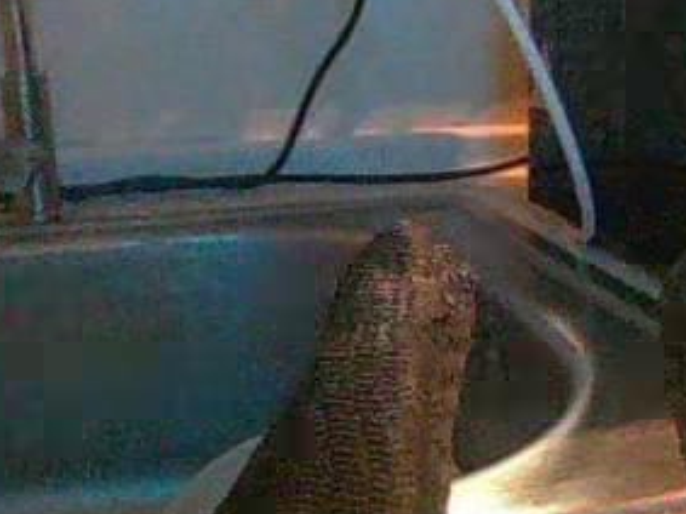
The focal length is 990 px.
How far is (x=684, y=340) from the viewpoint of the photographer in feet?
0.286

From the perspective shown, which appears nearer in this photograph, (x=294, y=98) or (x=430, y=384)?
(x=430, y=384)

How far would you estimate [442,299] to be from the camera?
0.297 ft

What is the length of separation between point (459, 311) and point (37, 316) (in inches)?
18.93

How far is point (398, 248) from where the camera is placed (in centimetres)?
9.6

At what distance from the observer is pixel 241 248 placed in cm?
55.0

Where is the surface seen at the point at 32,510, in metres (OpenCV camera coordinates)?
(-0.162, 0.134, 0.545)

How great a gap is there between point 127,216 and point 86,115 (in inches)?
2.91

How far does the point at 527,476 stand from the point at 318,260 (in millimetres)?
307

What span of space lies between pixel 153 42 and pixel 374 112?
0.142 meters

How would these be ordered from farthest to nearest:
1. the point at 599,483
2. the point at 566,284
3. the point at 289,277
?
the point at 289,277, the point at 566,284, the point at 599,483

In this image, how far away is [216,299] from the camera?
1.815ft

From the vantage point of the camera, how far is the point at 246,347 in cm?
55.7

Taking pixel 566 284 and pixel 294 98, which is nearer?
pixel 566 284

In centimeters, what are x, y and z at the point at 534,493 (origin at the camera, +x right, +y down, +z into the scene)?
(4.9, 6.0, 24.4)

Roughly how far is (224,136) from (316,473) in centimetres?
57.0

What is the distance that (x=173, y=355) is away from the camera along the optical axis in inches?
21.85

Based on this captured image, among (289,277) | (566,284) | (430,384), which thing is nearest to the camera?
(430,384)

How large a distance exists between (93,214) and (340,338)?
0.524m

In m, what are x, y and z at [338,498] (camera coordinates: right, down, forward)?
(0.000, 0.016, 0.066)

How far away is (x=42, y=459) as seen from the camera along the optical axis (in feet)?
1.813

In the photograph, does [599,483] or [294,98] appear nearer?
[599,483]

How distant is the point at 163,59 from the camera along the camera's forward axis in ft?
1.982
